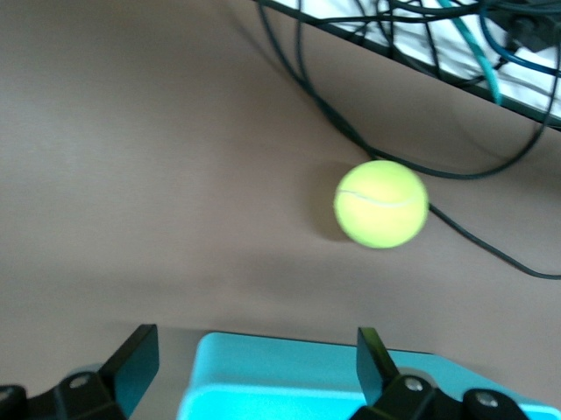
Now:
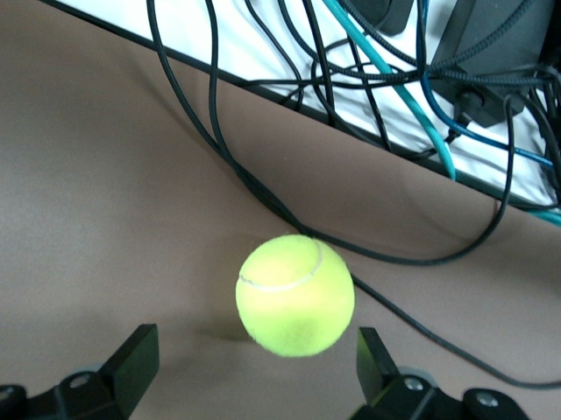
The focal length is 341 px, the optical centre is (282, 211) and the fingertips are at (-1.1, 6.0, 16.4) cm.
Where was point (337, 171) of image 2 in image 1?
[396, 99]
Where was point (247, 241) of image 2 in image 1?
[327, 160]
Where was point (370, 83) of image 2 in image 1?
[428, 16]
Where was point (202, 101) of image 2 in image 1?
[286, 41]
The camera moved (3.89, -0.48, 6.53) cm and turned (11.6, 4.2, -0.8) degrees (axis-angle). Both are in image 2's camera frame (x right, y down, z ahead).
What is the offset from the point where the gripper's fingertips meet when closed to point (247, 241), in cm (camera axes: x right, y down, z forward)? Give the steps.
In image 1: (327, 160)
Lens distortion: small
With the camera's turn undone = (327, 160) rotated by (-11.6, -4.2, 0.8) degrees = (302, 230)
Disparity in x = 302 - 247 = 55 px
Pixels from centre = 302 - 282 = 20 px
Depth = (focal length × move right - pixels from centre × move ahead) / disparity = (341 × 3.89 - 20 × 6.53) / 55 = (1326.49 - 130.6) / 55 = 1195.89 / 55 = 21.7 cm
Right of the camera = (x - centre x) × depth / focal length = (247 - 282) × 21.7 / 341 = -2.2 cm
Down from the camera = (y - centre y) × depth / focal length = (241 - 211) × 21.7 / 341 = 1.9 cm
Offset = (right, down, depth) - fingertips = (-2.2, 1.9, 21.7) - (-1.1, 6.0, 16.4) = (-1.1, -4.1, 5.3) cm
Between the fingers? no
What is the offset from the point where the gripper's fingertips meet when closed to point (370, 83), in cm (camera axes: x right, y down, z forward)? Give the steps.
In image 1: (428, 16)
Lens distortion: small, but the point shifts too little to triangulate reliably
Depth ≈ 26.2 cm
Right of the camera = (x - centre x) × depth / focal length = (370 - 282) × 26.2 / 341 = 6.8 cm
Down from the camera = (y - centre y) × depth / focal length = (83 - 211) × 26.2 / 341 = -9.8 cm
Offset = (right, down, depth) - fingertips = (6.8, -9.8, 26.2) - (-1.1, 6.0, 16.4) = (7.9, -15.8, 9.8) cm
Between the fingers? no
